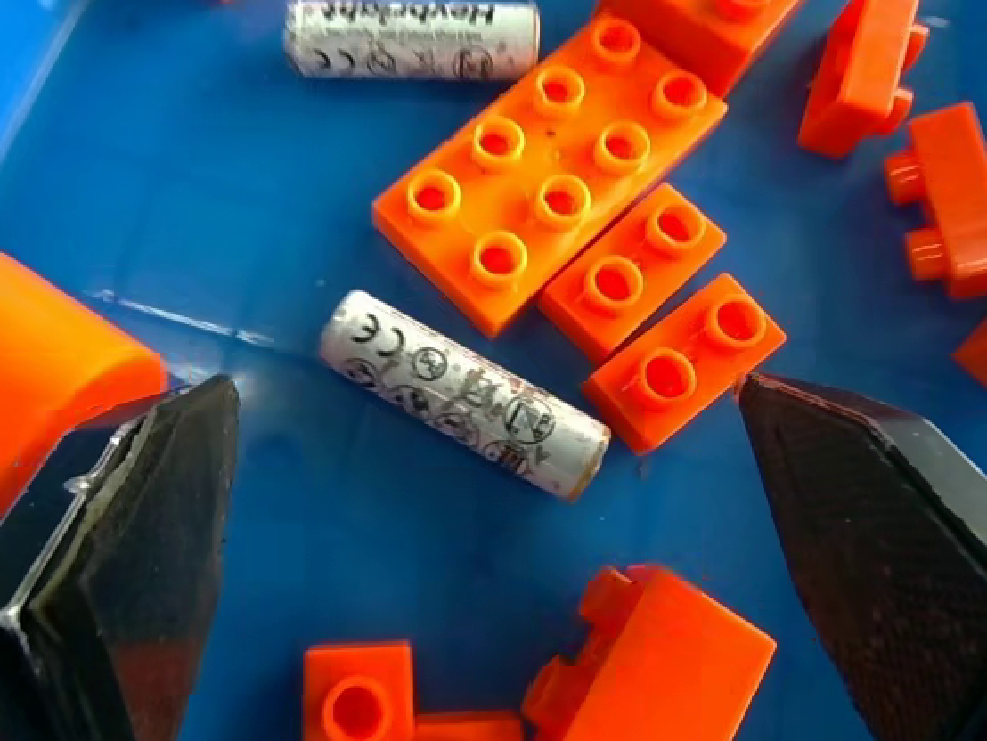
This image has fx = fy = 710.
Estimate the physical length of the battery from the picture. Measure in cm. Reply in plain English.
The actual length of the battery is close to 5.0 cm.
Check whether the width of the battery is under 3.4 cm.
yep
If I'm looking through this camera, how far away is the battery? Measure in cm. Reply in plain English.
In camera coordinates, the battery has a depth of 11.5 cm.
